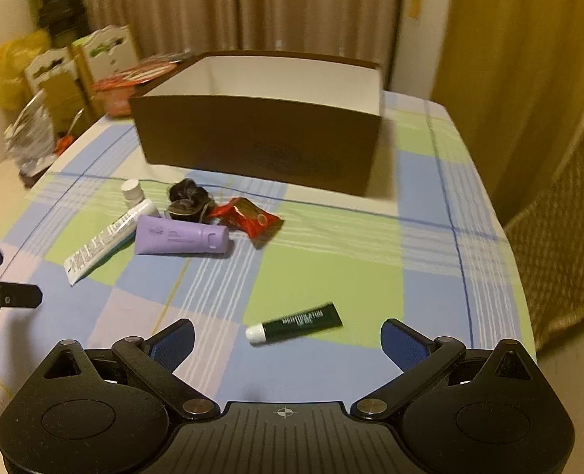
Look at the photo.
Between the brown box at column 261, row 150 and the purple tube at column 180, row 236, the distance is 5.8 in.
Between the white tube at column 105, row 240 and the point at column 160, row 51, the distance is 65.7 in.
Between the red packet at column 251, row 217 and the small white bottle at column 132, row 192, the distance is 6.0 in.
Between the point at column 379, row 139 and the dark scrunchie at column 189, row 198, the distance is 13.0 in.
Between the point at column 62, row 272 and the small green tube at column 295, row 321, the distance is 11.2 in.
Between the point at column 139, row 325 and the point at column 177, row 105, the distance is 10.5 in.
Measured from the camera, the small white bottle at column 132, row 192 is 12.3 in away.
